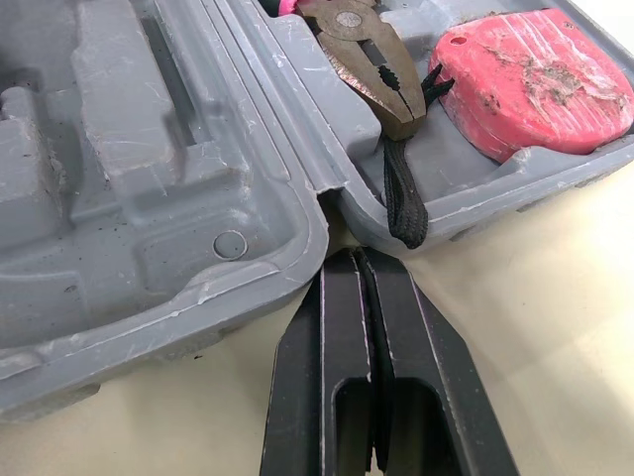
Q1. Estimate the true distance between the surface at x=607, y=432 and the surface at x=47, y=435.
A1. about 5.0 inches

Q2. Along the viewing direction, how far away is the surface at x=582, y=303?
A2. about 4.5 inches

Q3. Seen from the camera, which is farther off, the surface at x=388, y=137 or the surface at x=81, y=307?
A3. the surface at x=388, y=137

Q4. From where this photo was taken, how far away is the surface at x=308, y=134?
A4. about 3.8 inches

